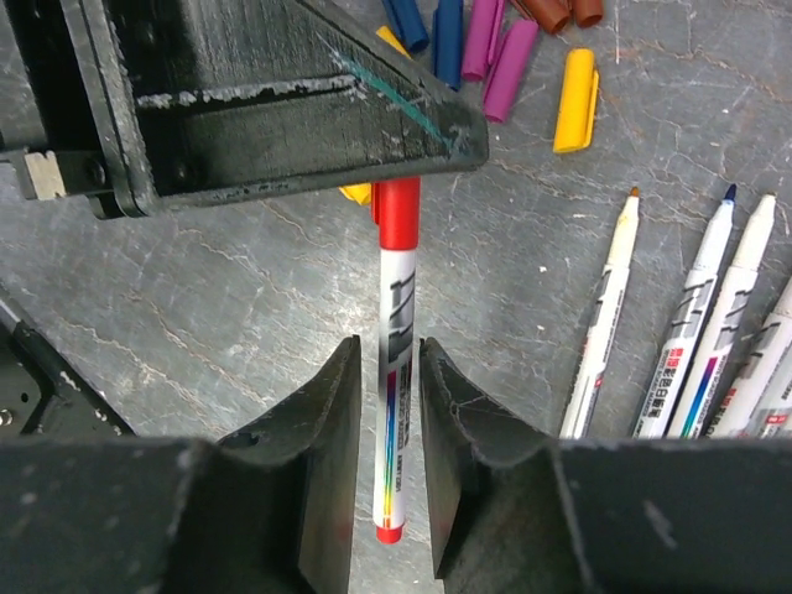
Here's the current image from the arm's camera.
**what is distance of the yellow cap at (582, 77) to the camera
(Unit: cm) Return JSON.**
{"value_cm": 19.7}

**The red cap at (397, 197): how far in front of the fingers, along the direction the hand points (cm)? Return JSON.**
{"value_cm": 1.9}

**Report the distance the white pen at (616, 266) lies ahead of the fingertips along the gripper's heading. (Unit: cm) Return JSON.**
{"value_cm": 5.2}

